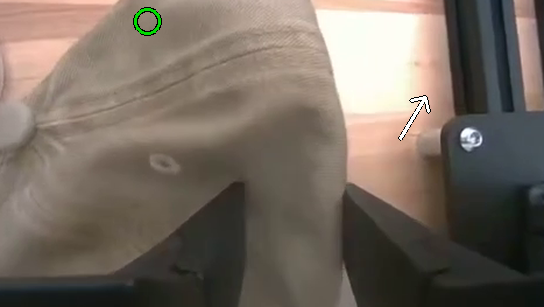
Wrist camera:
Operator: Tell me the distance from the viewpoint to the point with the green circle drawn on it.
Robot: around 0.116 metres
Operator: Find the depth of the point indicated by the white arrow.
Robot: around 0.167 metres
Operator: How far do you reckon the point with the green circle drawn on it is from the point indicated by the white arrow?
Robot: around 0.120 metres
